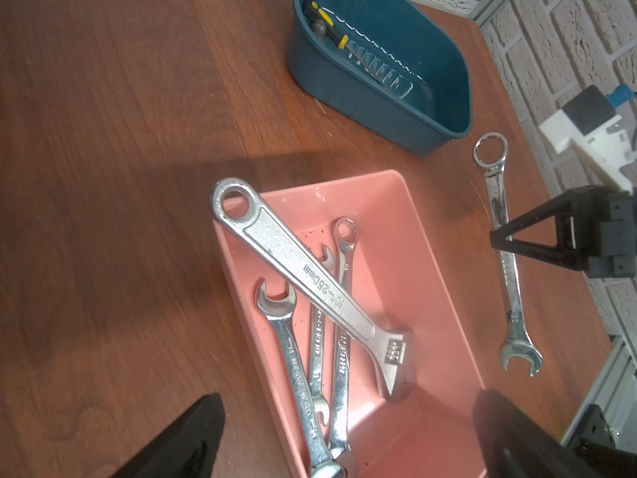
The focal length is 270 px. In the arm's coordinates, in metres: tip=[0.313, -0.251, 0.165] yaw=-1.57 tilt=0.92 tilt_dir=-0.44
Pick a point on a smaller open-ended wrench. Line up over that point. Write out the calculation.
Smaller open-ended wrench: at (345, 239)
Where the gripper would land: (263, 364)
Offset right in the image ≈ 0.074 m
Offset up in the image ≈ 0.114 m
Image right, in the arm's axes = (cos(yaw), sin(yaw)) = (cos(-1.57), sin(-1.57)) = (0.001, -1.000)
Image up, in the arm's axes = (-sin(yaw), cos(yaw)) = (1.000, 0.001)
Move = offset right × image right + offset up × image up = 0.074 × (0.001, -1.000) + 0.114 × (1.000, 0.001) = (0.114, -0.074) m
Target = tip + move = (0.313, -0.251) + (0.114, -0.074) = (0.427, -0.325) m
Length of the move = √(0.114² + (-0.074)²) = 0.136 m
Lined up already (within 0.02 m)? 0.136 ≥ 0.02, so no
